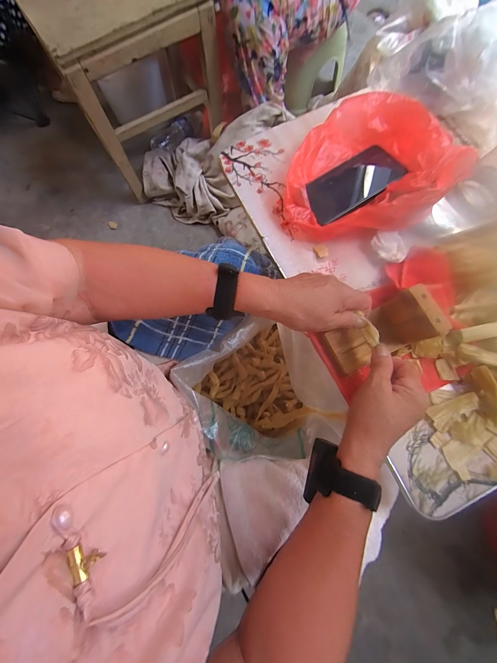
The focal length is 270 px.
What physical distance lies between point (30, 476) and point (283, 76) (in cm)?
110.3

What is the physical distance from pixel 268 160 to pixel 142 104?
3.026 ft

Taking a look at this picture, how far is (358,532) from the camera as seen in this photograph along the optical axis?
0.23 meters

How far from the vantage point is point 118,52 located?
59.4 cm

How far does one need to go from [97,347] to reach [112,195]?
102.5cm

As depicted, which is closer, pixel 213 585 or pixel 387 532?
pixel 213 585

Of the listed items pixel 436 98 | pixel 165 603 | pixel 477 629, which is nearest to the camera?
pixel 165 603

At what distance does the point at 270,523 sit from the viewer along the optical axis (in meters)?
0.34

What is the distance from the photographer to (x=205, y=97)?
0.79 m

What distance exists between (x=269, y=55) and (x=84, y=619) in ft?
3.44

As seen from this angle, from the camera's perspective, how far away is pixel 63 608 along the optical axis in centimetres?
13.3

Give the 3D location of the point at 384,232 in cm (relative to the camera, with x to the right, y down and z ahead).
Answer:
(19.3, -14.1, 38.4)

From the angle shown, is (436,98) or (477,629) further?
(477,629)

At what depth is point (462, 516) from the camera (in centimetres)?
77.5

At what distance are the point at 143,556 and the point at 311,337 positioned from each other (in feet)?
0.91

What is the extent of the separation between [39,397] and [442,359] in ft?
1.40

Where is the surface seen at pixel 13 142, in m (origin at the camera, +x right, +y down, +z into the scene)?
(-0.866, -0.698, 1.000)

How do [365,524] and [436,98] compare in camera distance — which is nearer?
[365,524]

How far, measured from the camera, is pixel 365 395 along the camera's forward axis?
0.28m

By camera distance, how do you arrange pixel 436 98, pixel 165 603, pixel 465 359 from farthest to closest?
pixel 436 98 → pixel 465 359 → pixel 165 603

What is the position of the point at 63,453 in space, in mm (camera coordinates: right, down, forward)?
(-112, 74, 164)

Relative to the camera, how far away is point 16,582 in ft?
0.40

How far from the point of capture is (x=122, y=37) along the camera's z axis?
577 mm
